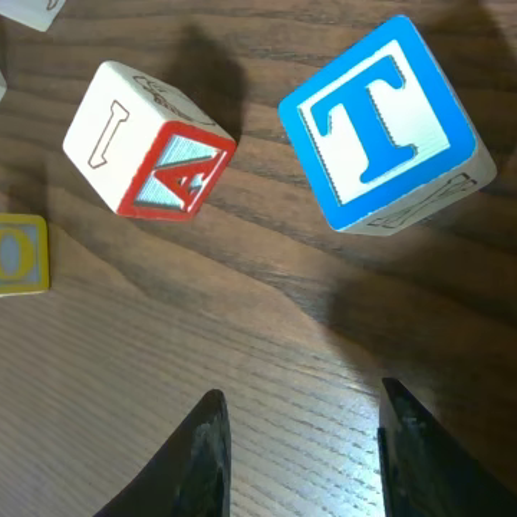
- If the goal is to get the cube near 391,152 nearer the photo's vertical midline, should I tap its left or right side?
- right
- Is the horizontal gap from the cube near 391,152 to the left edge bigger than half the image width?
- yes
